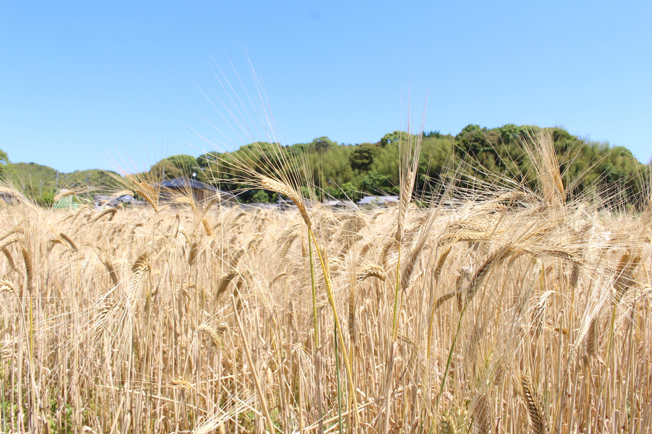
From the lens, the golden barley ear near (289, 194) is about 52.0 centimeters away.
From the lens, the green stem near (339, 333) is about 50.3 centimeters away.
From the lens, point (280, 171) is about 54.5 centimeters away.
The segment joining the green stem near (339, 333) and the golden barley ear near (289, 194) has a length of 17.0 centimeters.
